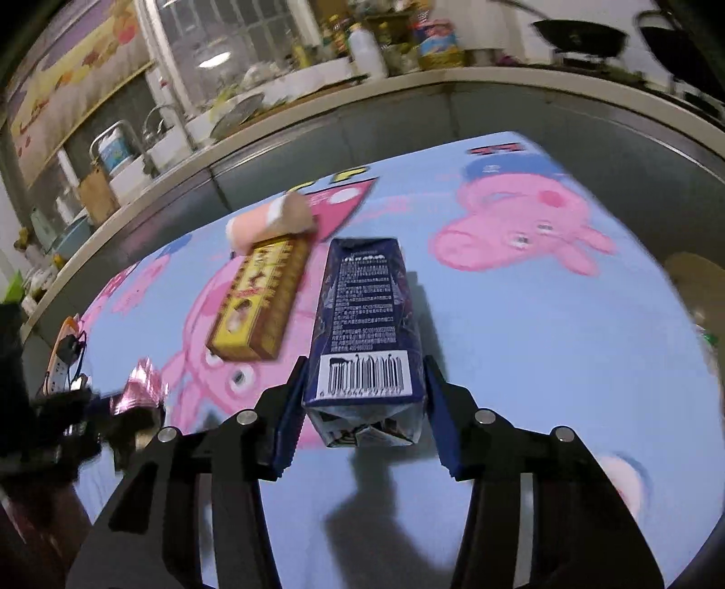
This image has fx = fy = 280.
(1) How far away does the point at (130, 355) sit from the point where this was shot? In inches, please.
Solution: Somewhere near 10.4 in.
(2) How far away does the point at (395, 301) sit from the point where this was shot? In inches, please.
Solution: Somewhere near 4.7 in.
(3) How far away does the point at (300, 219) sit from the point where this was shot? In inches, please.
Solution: Somewhere near 9.9 in.
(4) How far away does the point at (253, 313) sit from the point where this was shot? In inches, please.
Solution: Somewhere near 7.7 in.
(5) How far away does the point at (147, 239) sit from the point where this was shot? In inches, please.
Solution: Somewhere near 25.2 in.
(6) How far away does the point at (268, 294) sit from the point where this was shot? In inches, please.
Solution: Somewhere near 8.1 in.
